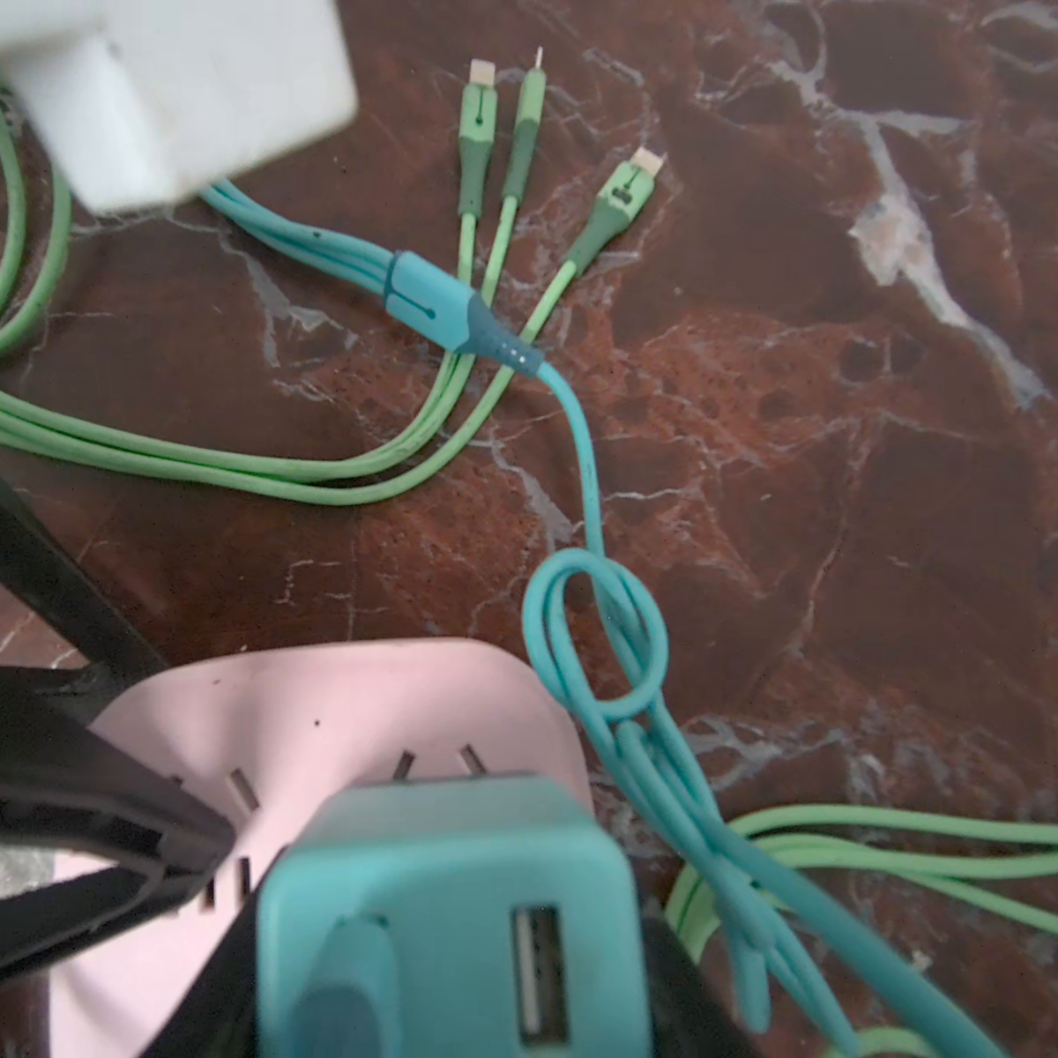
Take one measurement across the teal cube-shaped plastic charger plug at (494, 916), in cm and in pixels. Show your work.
Actual size ≈ 4.0 cm
Endpoints: (258, 916), (637, 916)
Size in the image = 637 − 258 = 379 px
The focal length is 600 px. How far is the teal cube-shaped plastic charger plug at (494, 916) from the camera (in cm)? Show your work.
Distance = focal length × actual size / size in the image = 600 × 4.0 / 379 = 6.3 cm
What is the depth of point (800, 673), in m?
0.142
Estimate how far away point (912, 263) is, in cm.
15.9
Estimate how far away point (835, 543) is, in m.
0.147
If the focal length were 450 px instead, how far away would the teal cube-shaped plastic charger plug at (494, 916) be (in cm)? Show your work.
Distance = focal length × actual size / size in the image = 450 × 4.0 / 379 = 4.7 cm
